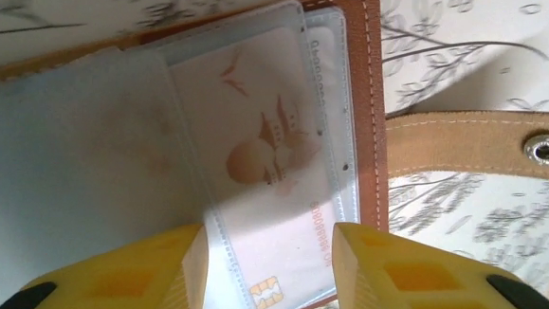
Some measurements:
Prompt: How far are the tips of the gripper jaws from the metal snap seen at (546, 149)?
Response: The fingertips are 3.4 inches from the metal snap seen at (546, 149).

